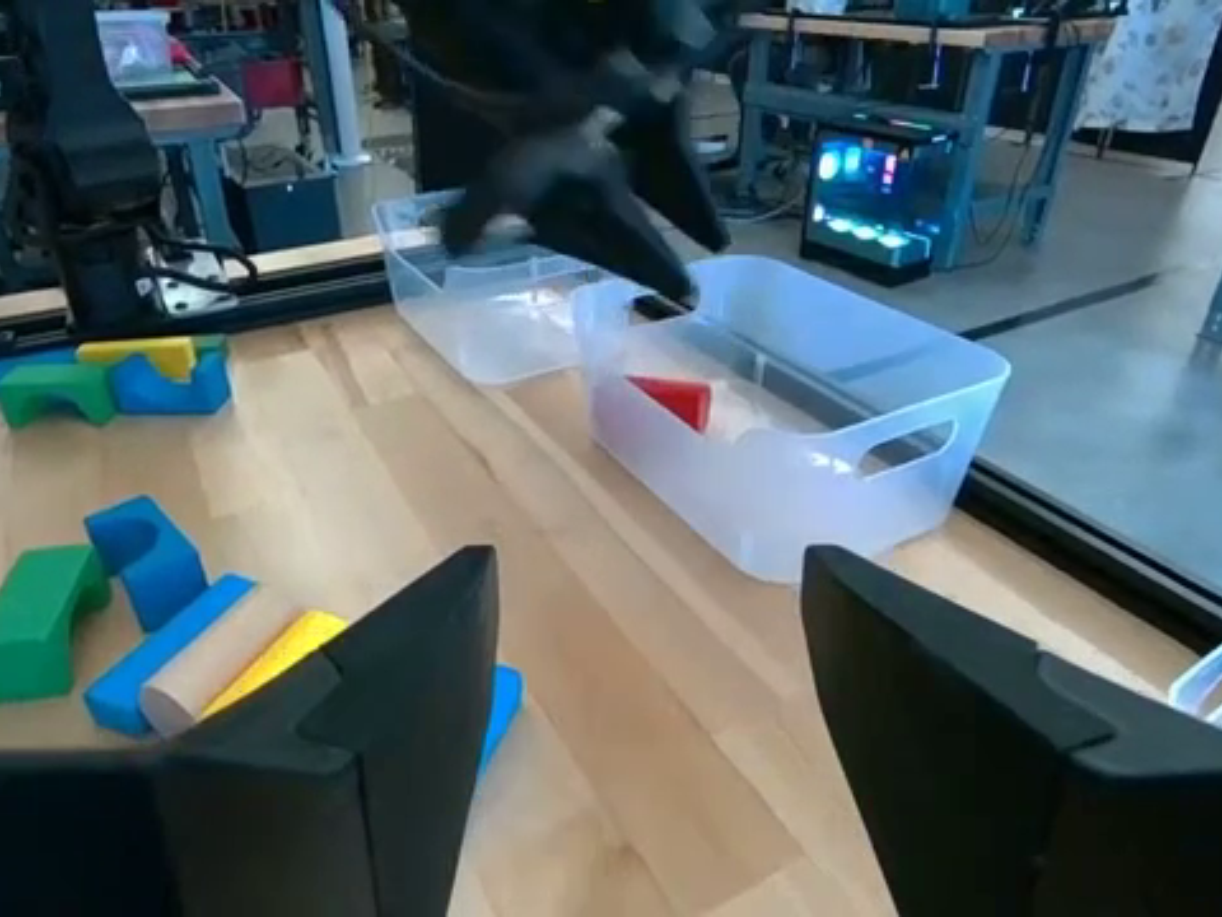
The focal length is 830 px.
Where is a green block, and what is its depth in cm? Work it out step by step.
Position in the image: (54, 587)
Edge pixels: (3, 701), (69, 546)
Apparent size = sqrt((69 - 3)**2 + (701 - 546)**2) = 168 px
Actual size ~ 6.7 cm
Depth = focal length * actual size / apparent size = 830 * 6.7 / 168 = 33.1 cm
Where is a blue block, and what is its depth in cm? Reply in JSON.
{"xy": [113, 696], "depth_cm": 29.6}
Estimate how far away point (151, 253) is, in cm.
62.0
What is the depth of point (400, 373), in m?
0.569
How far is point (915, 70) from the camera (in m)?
3.270
